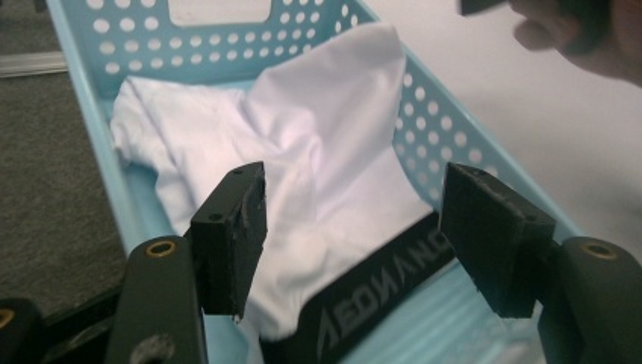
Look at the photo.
[INFO] the white garment at (318,152) camera distance: 26 centimetres
[INFO] the surface at (511,258) z distance from camera: 8 centimetres
[INFO] the basket at (91,129) depth (from camera): 13 centimetres
[INFO] lens-to-surface at (280,96) distance: 26 centimetres
